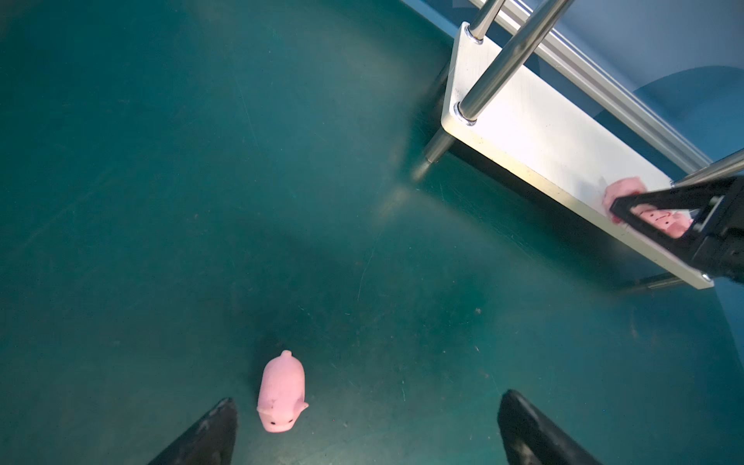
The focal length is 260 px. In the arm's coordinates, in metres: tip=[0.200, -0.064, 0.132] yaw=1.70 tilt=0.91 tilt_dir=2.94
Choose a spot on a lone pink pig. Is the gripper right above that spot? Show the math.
Lone pink pig: pixel (282, 392)
Where the gripper would land: (307, 386)
Error right in the image ≈ -0.018 m
Error up in the image ≈ -0.003 m
Image right, in the arm's axes = (cos(yaw), sin(yaw)) = (cos(1.70), sin(1.70)) = (-0.129, 0.992)
Image up, in the arm's axes = (-sin(yaw), cos(yaw)) = (-0.992, -0.129)
Move = error right × image right + error up × image up = -0.018 × (-0.129, 0.992) + (-0.003) × (-0.992, -0.129) = (0.005, -0.017) m
New position = tip + move = (0.200, -0.064) + (0.005, -0.017) = (0.205, -0.081) m
Length of the move = √(0.005² + (-0.017)²) = 0.018 m
Lined up (within 0.02 m)? 0.018 < 0.02, so yes
